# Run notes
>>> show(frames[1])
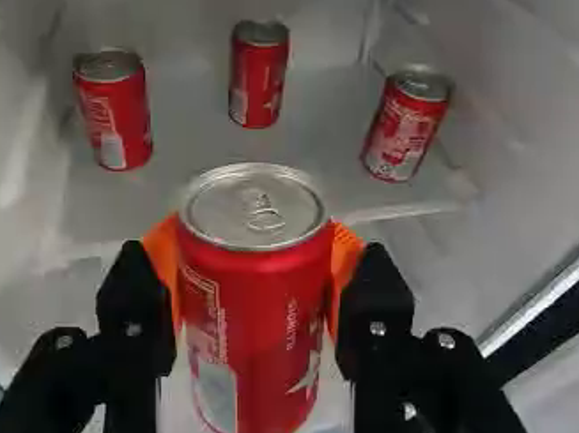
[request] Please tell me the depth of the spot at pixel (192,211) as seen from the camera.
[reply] Roughly 14.2 cm.
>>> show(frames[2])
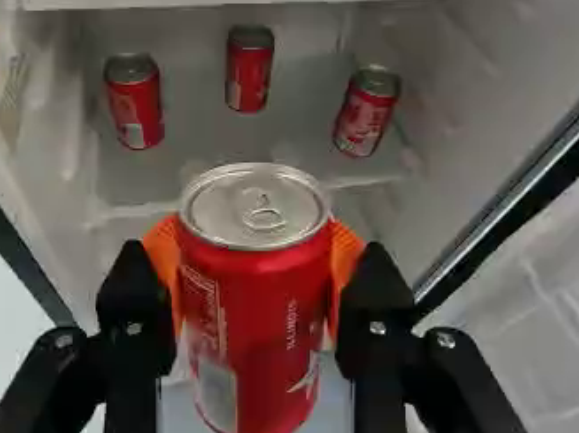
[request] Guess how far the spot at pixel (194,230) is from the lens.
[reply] Roughly 13.7 cm.
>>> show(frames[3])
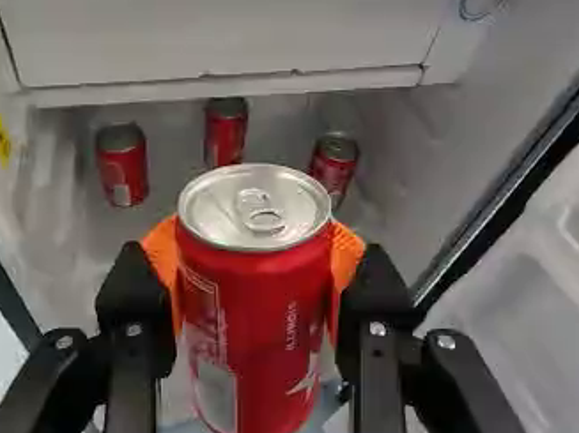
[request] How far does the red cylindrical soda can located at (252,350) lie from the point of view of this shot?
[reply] Roughly 14.7 cm.
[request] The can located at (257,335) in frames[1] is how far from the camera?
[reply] Roughly 14.9 cm.
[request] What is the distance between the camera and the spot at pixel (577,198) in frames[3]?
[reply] Roughly 28.0 cm.
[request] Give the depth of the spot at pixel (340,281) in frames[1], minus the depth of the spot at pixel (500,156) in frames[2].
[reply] -25.3 cm.
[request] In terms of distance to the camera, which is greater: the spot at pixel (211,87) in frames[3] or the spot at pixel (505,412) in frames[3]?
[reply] The spot at pixel (211,87) in frames[3].
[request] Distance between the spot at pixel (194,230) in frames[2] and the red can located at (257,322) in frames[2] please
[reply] Roughly 3.6 cm.
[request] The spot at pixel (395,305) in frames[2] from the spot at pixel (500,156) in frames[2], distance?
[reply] Roughly 33.3 cm.
